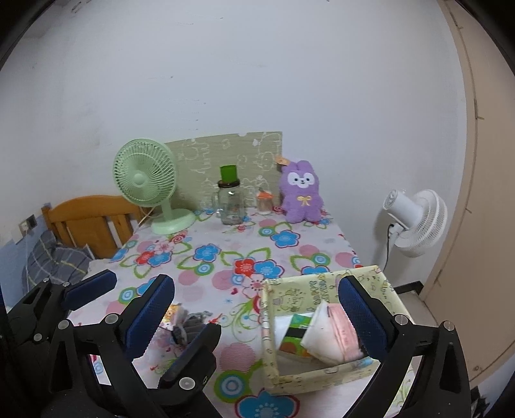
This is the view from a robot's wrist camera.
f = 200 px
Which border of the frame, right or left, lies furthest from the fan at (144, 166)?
right

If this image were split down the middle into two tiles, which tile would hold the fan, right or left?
left

